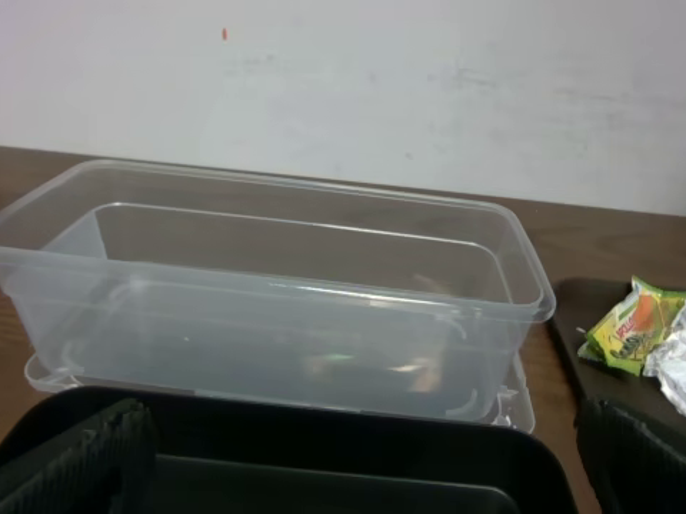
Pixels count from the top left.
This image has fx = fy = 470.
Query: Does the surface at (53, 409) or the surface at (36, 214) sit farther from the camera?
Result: the surface at (36, 214)
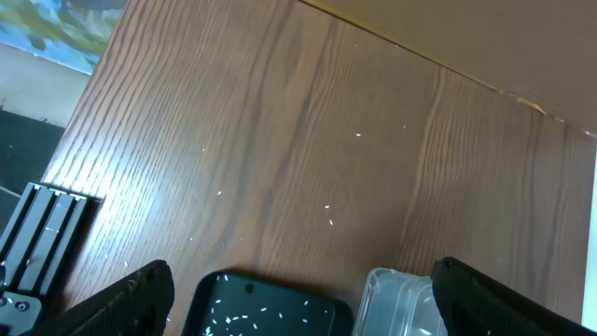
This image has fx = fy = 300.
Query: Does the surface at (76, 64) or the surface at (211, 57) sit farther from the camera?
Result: the surface at (76, 64)
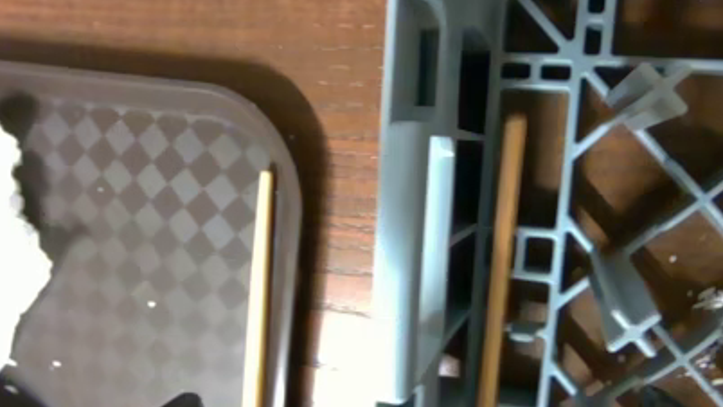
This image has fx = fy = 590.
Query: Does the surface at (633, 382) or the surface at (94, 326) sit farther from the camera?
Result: the surface at (94, 326)
